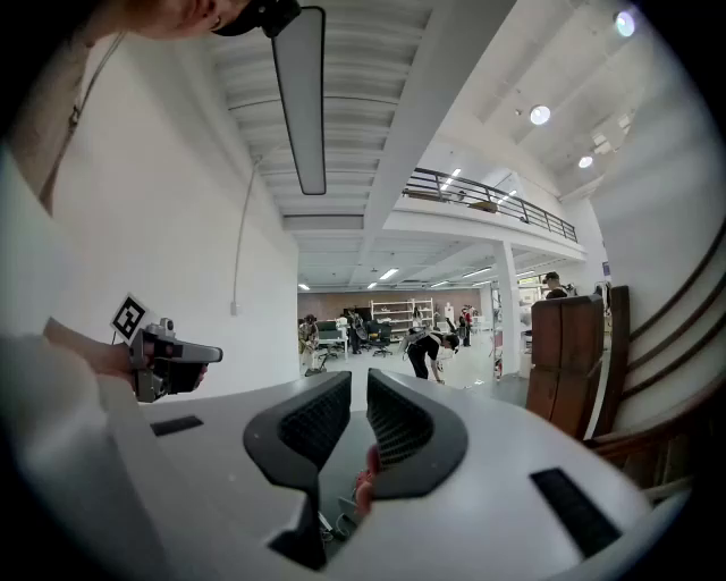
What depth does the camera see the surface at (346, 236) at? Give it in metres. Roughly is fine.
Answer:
3.0 meters.
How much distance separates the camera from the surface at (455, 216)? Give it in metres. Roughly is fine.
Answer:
Estimated at 2.4 meters.
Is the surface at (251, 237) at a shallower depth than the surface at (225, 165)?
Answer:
No.
